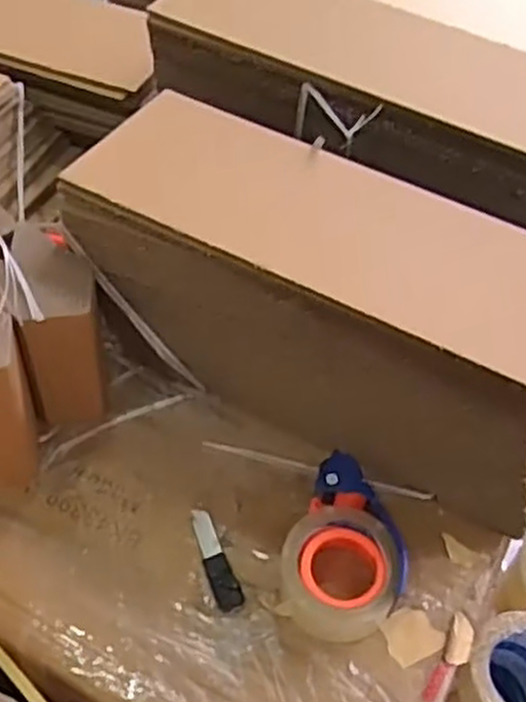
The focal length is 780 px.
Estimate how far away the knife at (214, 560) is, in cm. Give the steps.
Opposite edges: (194, 509), (234, 609)
Actual size across the view: about 9.8 cm
Size in pixels = sqrt((234 - 194)^2 + (609 - 509)^2) = 108 px
Depth = focal length * actual size / size in pixels = 780 * 9.8 / 108 = 70.8 cm
